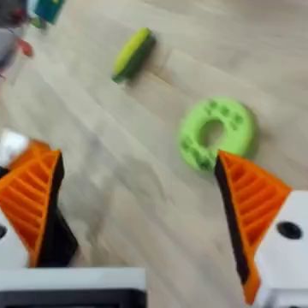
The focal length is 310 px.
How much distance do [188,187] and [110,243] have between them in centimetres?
15.5

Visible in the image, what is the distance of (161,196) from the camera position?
0.41m

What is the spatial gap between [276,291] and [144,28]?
41.3 cm

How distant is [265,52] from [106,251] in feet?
1.09

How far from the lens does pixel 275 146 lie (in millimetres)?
322

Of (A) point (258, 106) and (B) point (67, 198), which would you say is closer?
(A) point (258, 106)

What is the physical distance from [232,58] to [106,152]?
0.771 feet

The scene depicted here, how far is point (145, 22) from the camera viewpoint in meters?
0.49

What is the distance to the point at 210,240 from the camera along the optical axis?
350 millimetres

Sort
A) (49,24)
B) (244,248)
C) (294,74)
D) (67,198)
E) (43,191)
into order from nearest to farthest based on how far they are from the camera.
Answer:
(244,248)
(43,191)
(294,74)
(67,198)
(49,24)

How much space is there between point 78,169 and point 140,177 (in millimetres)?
153

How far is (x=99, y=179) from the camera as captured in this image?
0.49m

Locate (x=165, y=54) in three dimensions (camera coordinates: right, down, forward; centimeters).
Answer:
(1.6, -14.3, 44.7)

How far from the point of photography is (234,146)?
32.9 cm

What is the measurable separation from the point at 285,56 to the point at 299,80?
0.100ft

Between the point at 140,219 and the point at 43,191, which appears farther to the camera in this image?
the point at 140,219

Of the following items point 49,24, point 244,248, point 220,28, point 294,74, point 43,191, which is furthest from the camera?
point 49,24

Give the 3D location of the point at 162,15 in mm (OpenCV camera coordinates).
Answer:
(12, -209, 468)

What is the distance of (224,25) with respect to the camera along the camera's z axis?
0.39 m

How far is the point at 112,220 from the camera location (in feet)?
1.50

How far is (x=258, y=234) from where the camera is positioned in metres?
0.14

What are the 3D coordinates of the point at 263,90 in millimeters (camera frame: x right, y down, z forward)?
(116, -67, 341)

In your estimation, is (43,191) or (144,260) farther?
(144,260)
